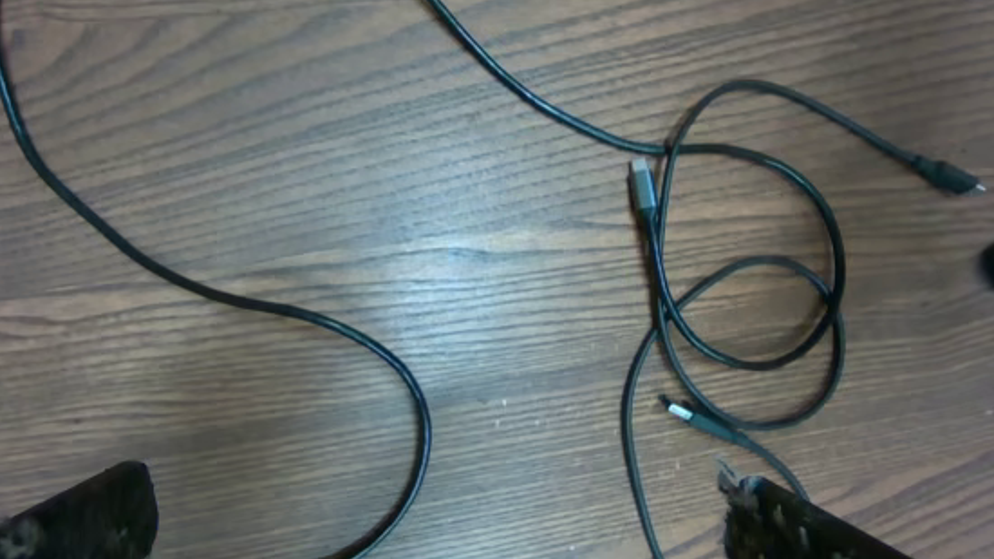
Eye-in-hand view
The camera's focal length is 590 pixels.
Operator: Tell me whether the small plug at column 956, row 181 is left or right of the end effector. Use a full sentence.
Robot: The lateral correction needed for the small plug at column 956, row 181 is to the right.
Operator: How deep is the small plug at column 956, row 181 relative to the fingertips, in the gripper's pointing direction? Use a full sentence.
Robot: The approach depth from the fingertips to the small plug at column 956, row 181 is about 258 millimeters.
